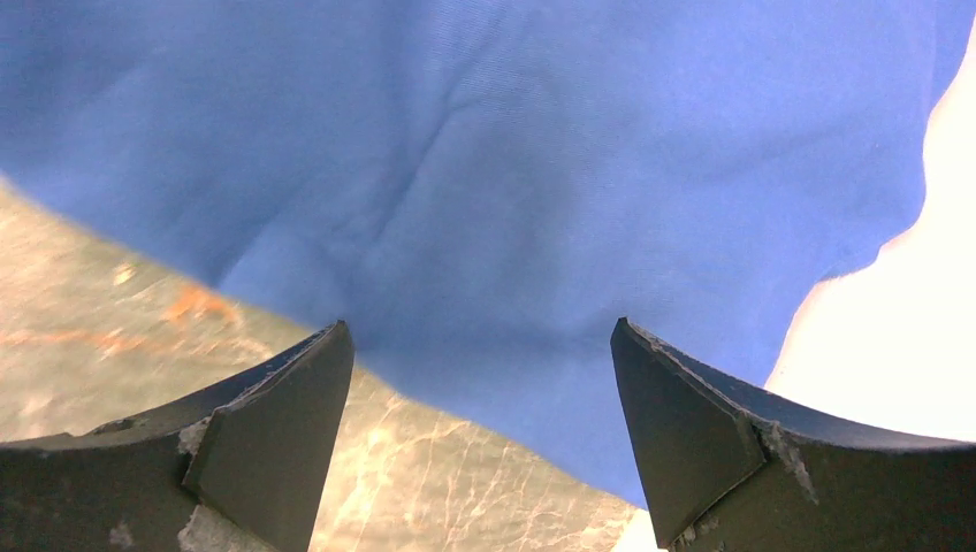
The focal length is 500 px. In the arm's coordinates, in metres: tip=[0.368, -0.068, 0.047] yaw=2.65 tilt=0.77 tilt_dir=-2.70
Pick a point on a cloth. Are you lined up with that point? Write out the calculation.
Cloth: pixel (469, 175)
Going straight down, the gripper lands at: (431, 298)
Gap right in the image ~ 0.014 m
Gap up in the image ~ 0.044 m
Image right, in the arm's axes = (cos(yaw), sin(yaw)) = (cos(2.65), sin(2.65)) = (-0.882, 0.472)
Image up, in the arm's axes = (-sin(yaw), cos(yaw)) = (-0.472, -0.882)
Move = gap right * image right + gap up * image up = 0.014 * (-0.882, 0.472) + 0.044 * (-0.472, -0.882) = (-0.033, -0.032) m
New position = tip + move = (0.368, -0.068) + (-0.033, -0.032) = (0.335, -0.100) m
Distance to move = sqrt((-0.033)**2 + (-0.032)**2) = 0.046 m
Lined up (within 0.02 m)? 0.046 >= 0.02, so no
